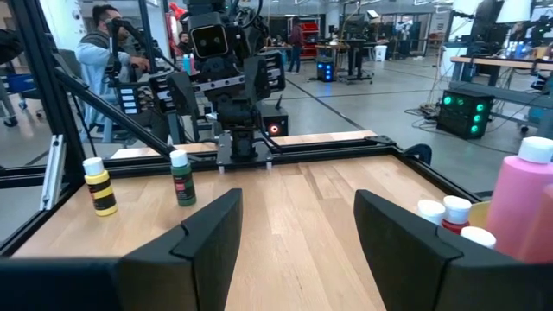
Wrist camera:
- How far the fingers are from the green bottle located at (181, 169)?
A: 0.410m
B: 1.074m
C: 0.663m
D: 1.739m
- A: 0.410m
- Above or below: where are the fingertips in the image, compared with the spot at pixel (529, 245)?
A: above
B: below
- A: above
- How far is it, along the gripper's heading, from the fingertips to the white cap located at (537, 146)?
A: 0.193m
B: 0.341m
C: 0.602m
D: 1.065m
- A: 0.193m
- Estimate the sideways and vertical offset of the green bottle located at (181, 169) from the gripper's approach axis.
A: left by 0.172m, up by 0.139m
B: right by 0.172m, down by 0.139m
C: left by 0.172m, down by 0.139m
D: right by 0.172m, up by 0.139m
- C: left by 0.172m, down by 0.139m
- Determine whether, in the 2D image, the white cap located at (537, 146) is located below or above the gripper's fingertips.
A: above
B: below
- A: above
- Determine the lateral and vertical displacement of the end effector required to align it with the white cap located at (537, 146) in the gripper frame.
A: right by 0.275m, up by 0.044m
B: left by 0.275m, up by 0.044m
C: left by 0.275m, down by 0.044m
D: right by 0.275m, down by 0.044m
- D: right by 0.275m, down by 0.044m
